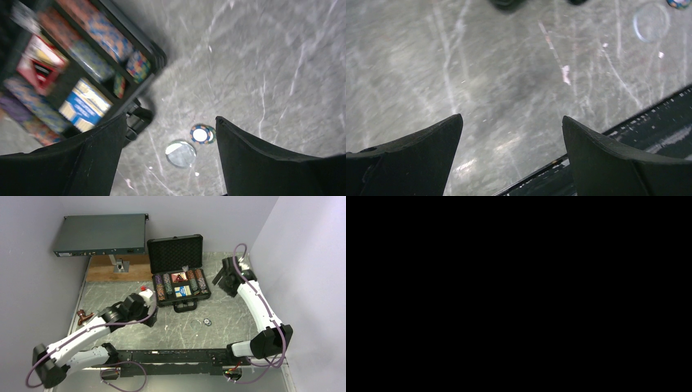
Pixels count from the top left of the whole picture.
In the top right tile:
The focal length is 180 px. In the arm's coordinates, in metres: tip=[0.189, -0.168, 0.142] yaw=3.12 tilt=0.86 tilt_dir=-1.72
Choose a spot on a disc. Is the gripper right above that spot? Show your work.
Disc: pixel (649, 27)
Spot straight below the gripper: (503, 106)
Offset right in the picture ~ 0.246 m
Offset up in the picture ~ 0.134 m
Picture right, in the arm's axes = (cos(yaw), sin(yaw)) = (cos(3.12), sin(3.12)) = (-1.000, 0.022)
Picture up, in the arm's axes = (-sin(yaw), cos(yaw)) = (-0.022, -1.000)
Move = offset right * picture right + offset up * picture up = 0.246 * (-1.000, 0.022) + 0.134 * (-0.022, -1.000) = (-0.249, -0.129) m
Target = tip + move = (0.189, -0.168) + (-0.249, -0.129) = (-0.060, -0.297) m
Length of the move = sqrt((-0.249)**2 + (-0.129)**2) = 0.280 m
Lined up (within 0.02 m)? 0.280 >= 0.02, so no
